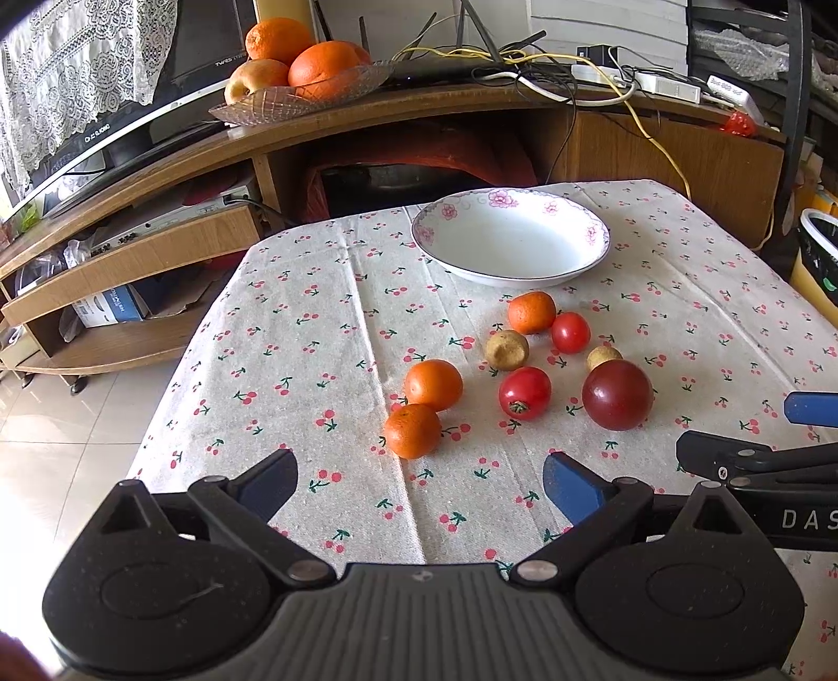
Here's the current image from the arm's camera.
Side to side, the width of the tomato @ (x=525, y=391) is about 1 in.
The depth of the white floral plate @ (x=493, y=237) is 14 in.
